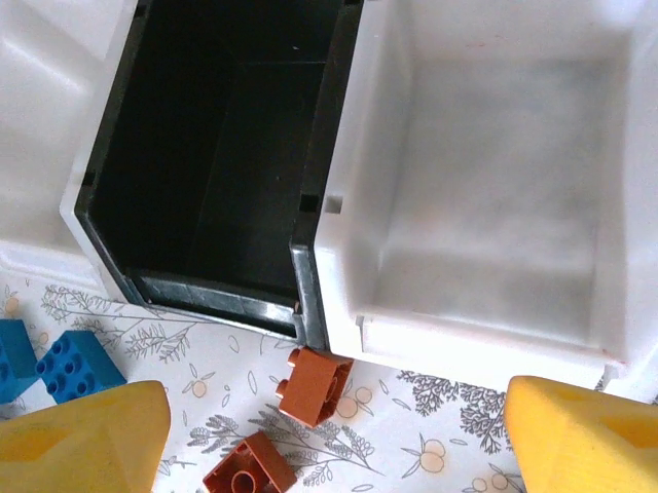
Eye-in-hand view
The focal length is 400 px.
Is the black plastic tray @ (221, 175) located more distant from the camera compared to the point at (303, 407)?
yep
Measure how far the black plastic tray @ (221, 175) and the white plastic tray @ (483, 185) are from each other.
Measured point to point, the black plastic tray @ (221, 175) and the white plastic tray @ (483, 185) are 6.1 inches apart.
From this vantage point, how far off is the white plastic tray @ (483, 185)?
The white plastic tray @ (483, 185) lies at roughly 8.1 inches from the camera.
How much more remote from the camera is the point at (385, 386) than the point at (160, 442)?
Seen from the camera, the point at (385, 386) lies further off than the point at (160, 442) by about 4.5 inches.
